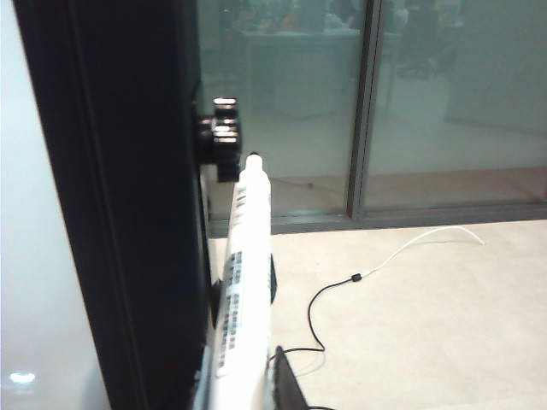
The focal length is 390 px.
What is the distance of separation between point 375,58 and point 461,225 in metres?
0.95

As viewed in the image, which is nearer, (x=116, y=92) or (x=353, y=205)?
(x=116, y=92)

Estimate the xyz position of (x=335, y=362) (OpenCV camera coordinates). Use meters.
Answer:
(0.174, 0.485, 1.191)

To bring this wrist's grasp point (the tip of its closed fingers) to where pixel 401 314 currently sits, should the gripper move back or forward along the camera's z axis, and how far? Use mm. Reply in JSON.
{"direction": "forward", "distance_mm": 1284}

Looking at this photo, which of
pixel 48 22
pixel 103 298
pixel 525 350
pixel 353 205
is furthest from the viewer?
pixel 353 205

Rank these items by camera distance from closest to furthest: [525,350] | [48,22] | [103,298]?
[48,22], [103,298], [525,350]

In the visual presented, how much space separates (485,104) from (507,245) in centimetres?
64.0

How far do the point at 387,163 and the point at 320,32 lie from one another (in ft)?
2.06

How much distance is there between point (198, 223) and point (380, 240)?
1765 millimetres

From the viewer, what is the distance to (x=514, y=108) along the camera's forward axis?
167.4cm

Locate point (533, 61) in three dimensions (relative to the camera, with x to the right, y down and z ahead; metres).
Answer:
(1.039, -0.578, 1.584)

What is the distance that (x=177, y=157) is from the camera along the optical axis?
0.287 ft

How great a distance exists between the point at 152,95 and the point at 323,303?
4.633 ft

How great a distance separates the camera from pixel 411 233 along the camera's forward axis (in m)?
1.84

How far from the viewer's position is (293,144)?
1.66m

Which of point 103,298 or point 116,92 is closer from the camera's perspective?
point 116,92

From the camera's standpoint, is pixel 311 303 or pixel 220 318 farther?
pixel 311 303

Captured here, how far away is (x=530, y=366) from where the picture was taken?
3.901 feet

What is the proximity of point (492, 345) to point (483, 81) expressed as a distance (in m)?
1.03

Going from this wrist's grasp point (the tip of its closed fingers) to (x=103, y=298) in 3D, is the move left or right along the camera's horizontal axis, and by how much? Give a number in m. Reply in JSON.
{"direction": "left", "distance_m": 0.041}

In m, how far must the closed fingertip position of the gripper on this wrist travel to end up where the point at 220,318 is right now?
0.01

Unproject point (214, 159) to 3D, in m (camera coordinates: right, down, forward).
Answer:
(-0.016, -0.011, 0.096)

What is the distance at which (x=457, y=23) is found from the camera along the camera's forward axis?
147.9 centimetres

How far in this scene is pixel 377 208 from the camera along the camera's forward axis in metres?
1.83

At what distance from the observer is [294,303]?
142.3 centimetres

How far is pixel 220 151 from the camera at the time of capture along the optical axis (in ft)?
0.31

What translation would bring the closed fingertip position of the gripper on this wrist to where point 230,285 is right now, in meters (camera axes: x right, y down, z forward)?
(-0.005, -0.014, 0.016)
